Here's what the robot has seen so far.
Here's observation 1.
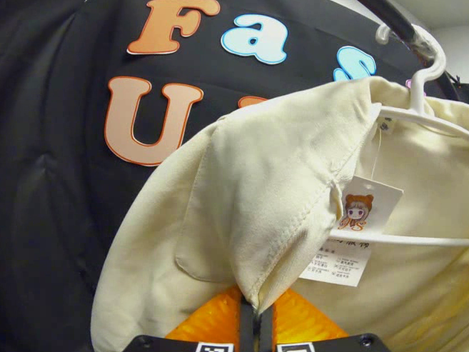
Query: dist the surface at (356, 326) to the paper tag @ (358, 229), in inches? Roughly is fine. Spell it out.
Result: four inches
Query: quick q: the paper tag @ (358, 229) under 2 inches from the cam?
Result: no
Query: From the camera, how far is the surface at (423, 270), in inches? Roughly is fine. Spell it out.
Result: five inches
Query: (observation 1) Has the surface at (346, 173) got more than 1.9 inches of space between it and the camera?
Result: yes
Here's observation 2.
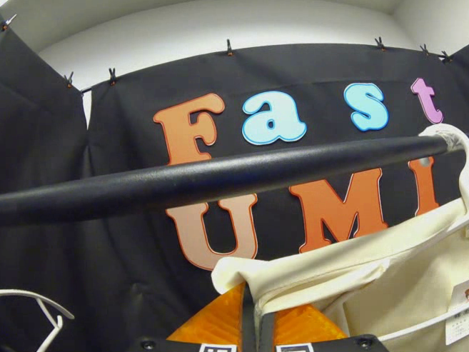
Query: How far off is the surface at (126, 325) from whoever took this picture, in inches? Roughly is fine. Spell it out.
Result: twenty-three inches
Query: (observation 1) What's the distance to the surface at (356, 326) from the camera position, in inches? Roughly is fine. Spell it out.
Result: five inches
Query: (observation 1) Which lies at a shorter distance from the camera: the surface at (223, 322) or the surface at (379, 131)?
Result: the surface at (223, 322)
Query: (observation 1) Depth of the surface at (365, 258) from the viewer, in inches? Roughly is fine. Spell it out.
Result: five inches
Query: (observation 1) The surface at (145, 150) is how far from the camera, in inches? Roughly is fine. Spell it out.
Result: twenty-seven inches
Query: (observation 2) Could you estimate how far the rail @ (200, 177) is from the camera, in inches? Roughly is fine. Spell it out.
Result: three inches
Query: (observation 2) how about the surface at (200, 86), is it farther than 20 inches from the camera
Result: yes
